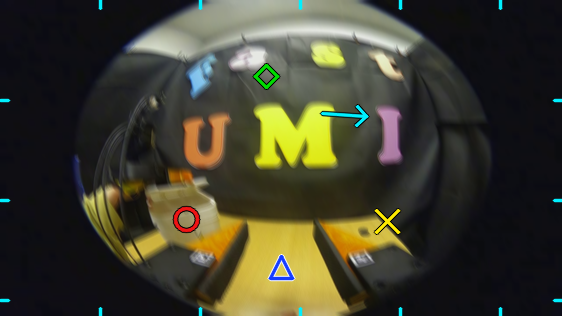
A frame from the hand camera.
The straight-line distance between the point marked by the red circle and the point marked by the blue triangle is 35 centimetres.
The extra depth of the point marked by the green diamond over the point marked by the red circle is 36 centimetres.
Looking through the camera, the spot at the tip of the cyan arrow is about 56 centimetres away.
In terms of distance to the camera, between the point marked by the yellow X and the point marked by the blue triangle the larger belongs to the point marked by the yellow X.
